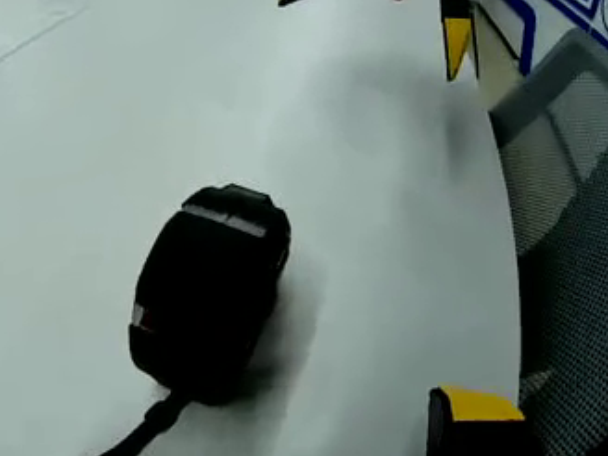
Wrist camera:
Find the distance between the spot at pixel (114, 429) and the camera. 15.0 cm
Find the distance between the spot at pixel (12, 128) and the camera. 26.9 cm
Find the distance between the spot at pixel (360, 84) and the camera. 39.2 cm
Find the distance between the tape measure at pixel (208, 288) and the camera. 12.2 cm
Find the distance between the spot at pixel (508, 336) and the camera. 22.9 cm
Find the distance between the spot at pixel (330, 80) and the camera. 38.6 cm
